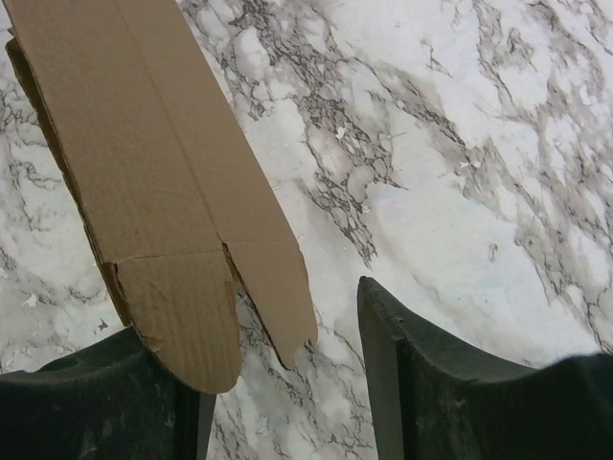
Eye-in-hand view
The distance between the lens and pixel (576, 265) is 27.3 cm.
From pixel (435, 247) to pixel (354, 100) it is 11.4 cm.
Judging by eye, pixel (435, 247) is 27.0 cm from the camera.
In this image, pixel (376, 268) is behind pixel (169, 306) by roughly 12.4 cm.
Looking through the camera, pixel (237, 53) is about 28.7 cm away.
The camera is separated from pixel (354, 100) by 28.6 cm.
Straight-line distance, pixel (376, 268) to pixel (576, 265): 13.4 cm.
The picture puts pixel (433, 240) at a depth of 27.1 cm.
